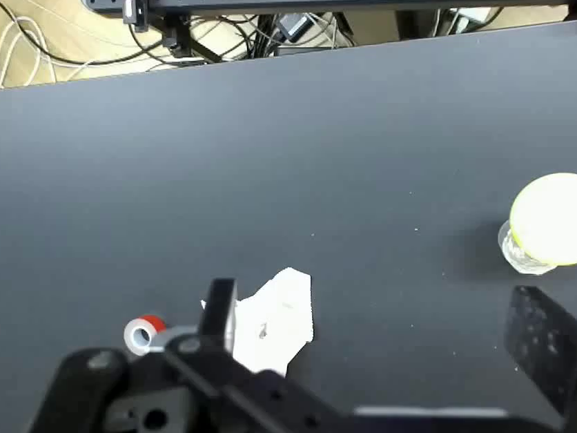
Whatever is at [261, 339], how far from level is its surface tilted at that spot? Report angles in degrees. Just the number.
44

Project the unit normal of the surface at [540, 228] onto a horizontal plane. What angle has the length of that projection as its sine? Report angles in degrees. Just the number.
6

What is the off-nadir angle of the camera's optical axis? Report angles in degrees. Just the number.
16

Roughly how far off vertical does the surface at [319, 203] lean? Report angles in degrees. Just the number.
90

